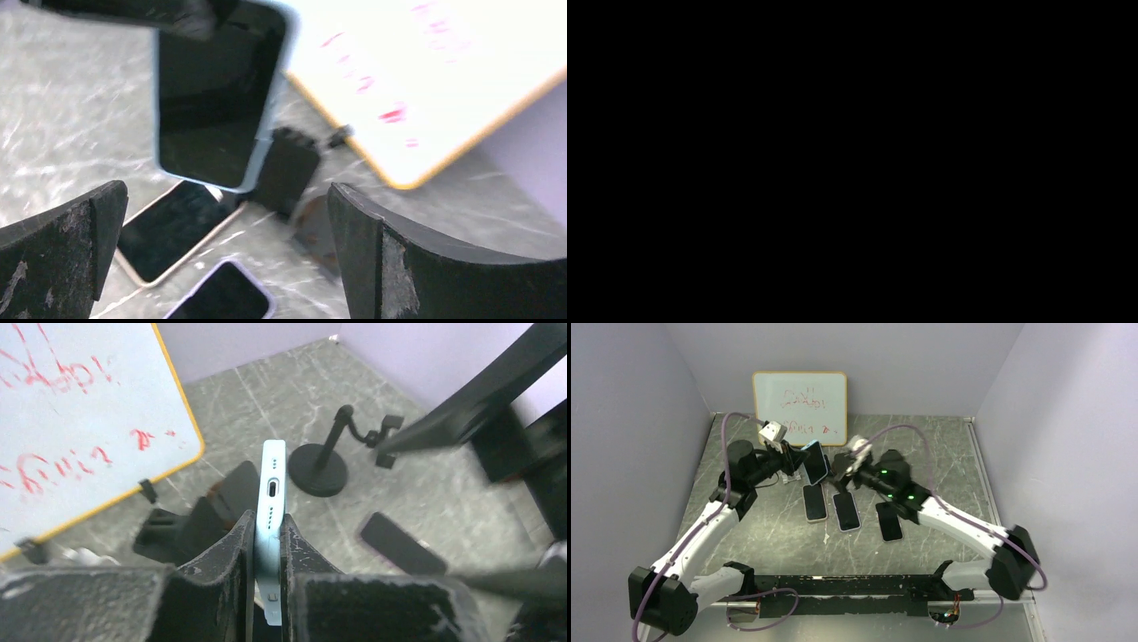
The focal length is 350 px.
How far forward must the end effector still travel before its fingertips draw even with the phone stand located at (x=286, y=171)? In inches, please.

Around 5.8 in forward.

I need to line up with the phone stand located at (x=286, y=171). How far sideways? In inches, please.

Probably 2.2 in to the right.

